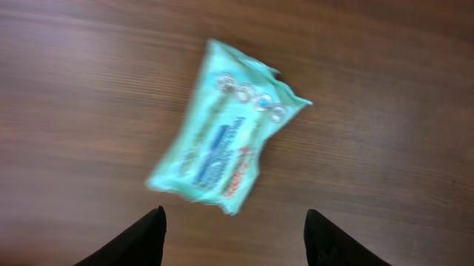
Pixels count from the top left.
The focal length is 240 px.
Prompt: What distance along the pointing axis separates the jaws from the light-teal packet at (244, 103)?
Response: 3.8 in.

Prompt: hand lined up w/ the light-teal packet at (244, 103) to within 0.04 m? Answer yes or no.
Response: Yes.

